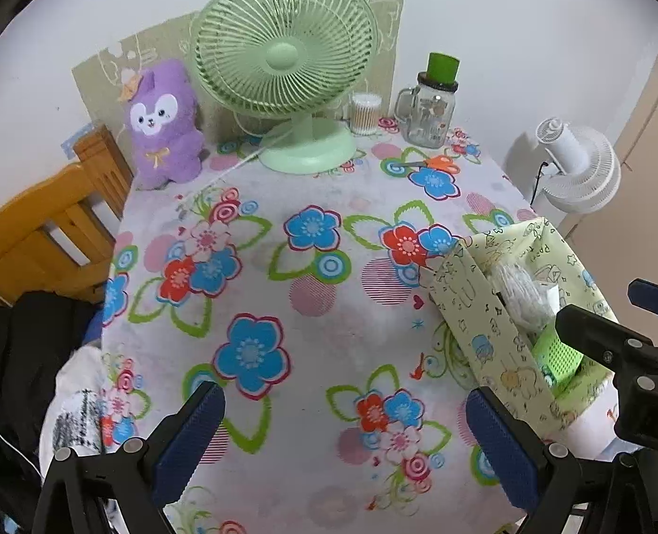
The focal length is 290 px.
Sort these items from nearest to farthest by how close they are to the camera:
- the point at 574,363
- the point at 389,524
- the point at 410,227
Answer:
the point at 389,524
the point at 574,363
the point at 410,227

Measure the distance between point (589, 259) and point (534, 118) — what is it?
32.25 inches

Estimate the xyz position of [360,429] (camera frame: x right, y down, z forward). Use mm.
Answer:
(30, 156, 247)

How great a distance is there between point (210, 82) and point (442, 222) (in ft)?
1.205

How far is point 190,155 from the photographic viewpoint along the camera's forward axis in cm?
43.1

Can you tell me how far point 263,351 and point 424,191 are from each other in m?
0.334

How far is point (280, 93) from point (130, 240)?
1.046 feet

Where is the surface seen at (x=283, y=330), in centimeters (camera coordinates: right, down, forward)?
(-4.9, 6.8, 30.7)

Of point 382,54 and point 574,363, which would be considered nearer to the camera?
point 574,363

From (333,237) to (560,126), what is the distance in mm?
668

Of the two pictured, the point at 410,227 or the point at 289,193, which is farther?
the point at 289,193

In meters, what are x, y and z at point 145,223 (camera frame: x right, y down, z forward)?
(-0.305, -0.081, 0.411)

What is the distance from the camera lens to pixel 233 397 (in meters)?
0.266

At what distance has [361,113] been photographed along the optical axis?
1.602 feet

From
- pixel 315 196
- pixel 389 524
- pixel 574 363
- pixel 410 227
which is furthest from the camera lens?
pixel 315 196

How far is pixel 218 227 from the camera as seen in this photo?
1.294ft

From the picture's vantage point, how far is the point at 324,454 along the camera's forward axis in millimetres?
234

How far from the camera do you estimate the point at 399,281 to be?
340mm

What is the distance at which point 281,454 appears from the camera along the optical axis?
23.4 centimetres

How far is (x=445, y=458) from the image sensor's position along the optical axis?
0.225 meters

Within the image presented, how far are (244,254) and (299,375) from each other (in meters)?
0.172

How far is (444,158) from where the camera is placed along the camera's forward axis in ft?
1.607
